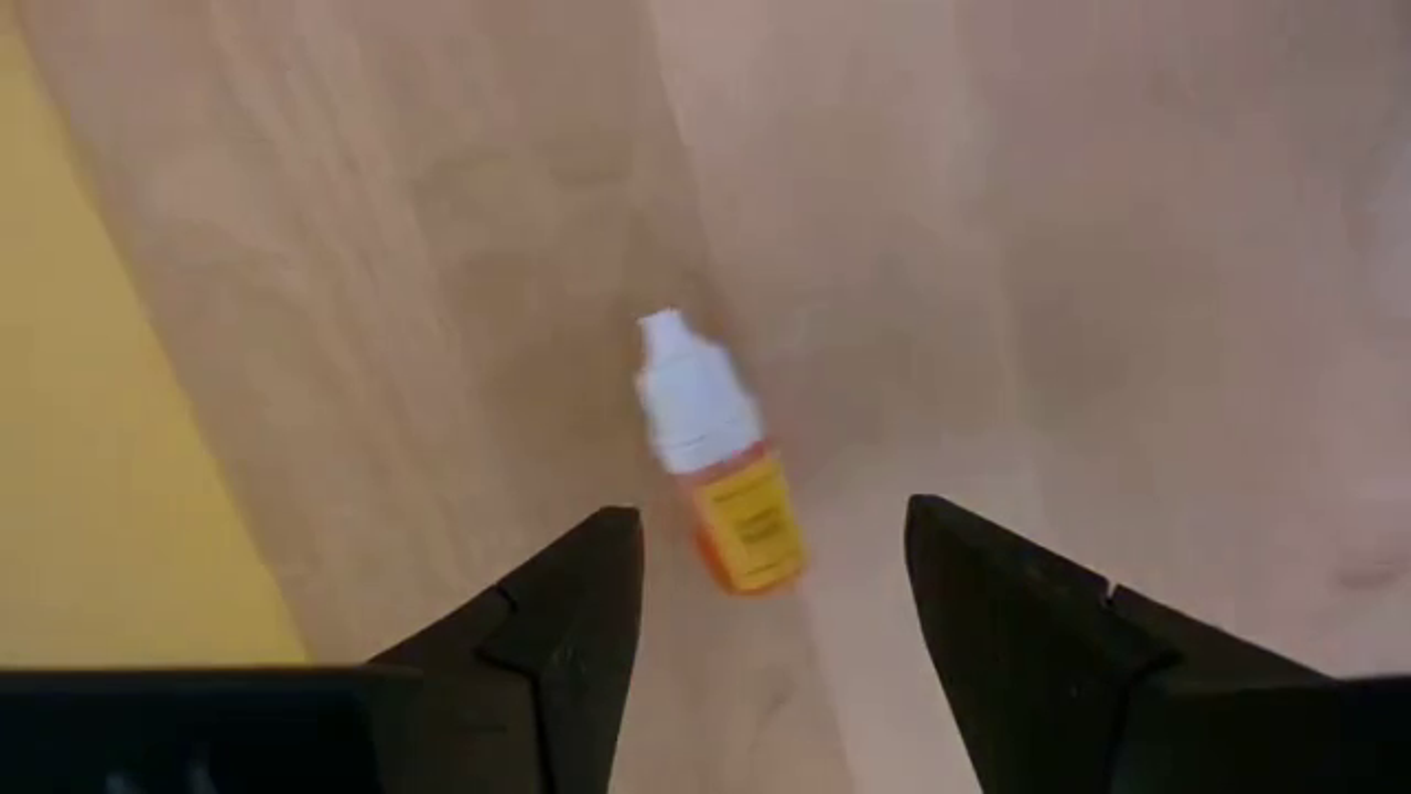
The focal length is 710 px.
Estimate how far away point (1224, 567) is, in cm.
12.5
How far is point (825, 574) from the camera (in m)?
0.13
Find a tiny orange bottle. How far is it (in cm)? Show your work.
Position in the image: (713, 448)
Opposite edges: (659, 314), (771, 587)
Size in the image = √((771 - 659)² + (587 - 314)²) = 295 px
Actual size ≈ 4.8 cm
Depth = focal length · actual size / size in the image = 710 · 4.8 / 295 = 11.6 cm
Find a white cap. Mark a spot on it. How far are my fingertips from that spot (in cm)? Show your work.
Where the fingertips would meet: pixel (778, 521), depth ≈ 10.9 cm
White cap: pixel (697, 404), depth ≈ 11.1 cm
Forward = object depth - fingertip depth = 11.1 - 10.9 = 0.2 cm
Right of the fingertips ≈ -1.2 cm
Down from the fingertips ≈ -1.8 cm
Straight-line distance = √(forward² + right² + down²) = √(0.2² + (-1.2)² + (-1.8)²) = 2.2 cm
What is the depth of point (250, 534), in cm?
13.9
